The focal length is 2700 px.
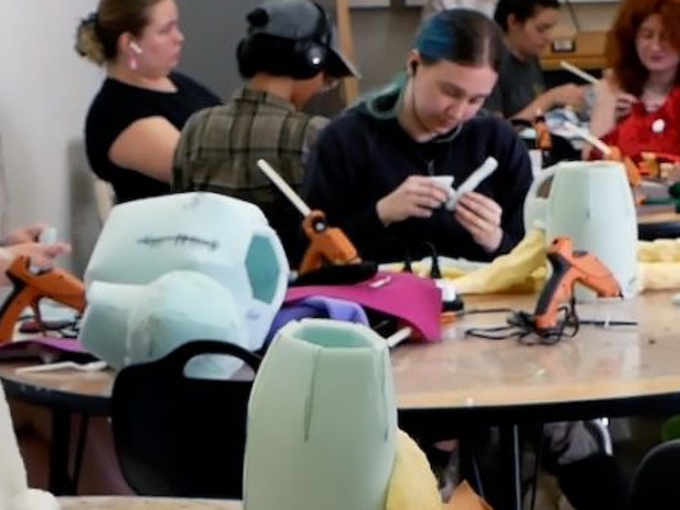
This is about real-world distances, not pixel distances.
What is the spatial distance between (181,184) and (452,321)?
6.75 feet

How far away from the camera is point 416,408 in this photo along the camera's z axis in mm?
3515

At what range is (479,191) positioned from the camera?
581cm

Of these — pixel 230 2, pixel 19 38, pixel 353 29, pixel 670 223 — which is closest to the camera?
pixel 670 223

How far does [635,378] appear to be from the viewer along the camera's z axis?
374 cm

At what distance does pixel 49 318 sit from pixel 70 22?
4215 millimetres

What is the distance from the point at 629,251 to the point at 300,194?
4.86 feet

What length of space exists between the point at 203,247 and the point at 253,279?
204 millimetres

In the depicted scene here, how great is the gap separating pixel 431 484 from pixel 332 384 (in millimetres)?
167

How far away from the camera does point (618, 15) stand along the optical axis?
27.4 feet

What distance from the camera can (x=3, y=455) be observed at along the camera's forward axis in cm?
276

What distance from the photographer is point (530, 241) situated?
15.6 feet

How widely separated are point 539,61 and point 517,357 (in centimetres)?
747

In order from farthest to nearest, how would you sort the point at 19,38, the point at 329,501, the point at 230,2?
1. the point at 230,2
2. the point at 19,38
3. the point at 329,501

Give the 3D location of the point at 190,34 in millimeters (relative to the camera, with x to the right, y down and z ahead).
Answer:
(-523, -775, 9499)

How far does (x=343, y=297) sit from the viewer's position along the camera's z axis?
4.25 m

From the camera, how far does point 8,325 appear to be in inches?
171

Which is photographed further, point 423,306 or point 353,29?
point 353,29

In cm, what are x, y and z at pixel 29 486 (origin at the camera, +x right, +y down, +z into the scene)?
(-35, 26, 304)

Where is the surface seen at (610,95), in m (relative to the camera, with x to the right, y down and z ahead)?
(0.83, -0.49, 8.32)

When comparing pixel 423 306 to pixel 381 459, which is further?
pixel 423 306

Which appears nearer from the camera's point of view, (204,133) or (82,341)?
(82,341)

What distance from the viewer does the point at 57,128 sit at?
27.7 feet
